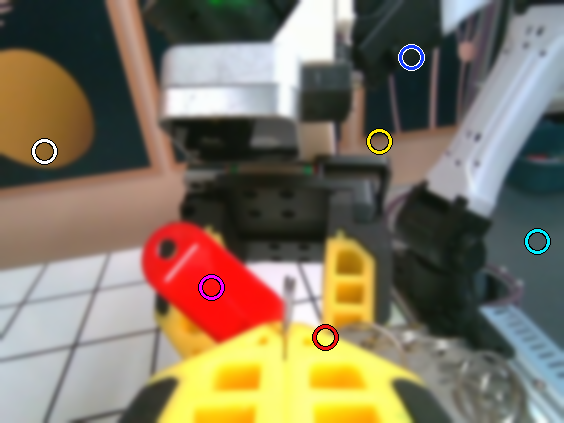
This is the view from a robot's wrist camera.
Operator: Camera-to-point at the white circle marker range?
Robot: 57.0 centimetres
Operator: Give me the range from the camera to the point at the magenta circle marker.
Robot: 11.2 centimetres
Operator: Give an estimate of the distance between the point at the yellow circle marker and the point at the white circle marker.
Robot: 59.1 centimetres
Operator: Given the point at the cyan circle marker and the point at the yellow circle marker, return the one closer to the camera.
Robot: the point at the cyan circle marker
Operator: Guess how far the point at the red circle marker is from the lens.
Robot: 8.1 centimetres
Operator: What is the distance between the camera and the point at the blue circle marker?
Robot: 20.9 centimetres
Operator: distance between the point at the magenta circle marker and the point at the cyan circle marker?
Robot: 59.2 centimetres
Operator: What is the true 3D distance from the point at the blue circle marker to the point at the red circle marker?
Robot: 19.0 centimetres
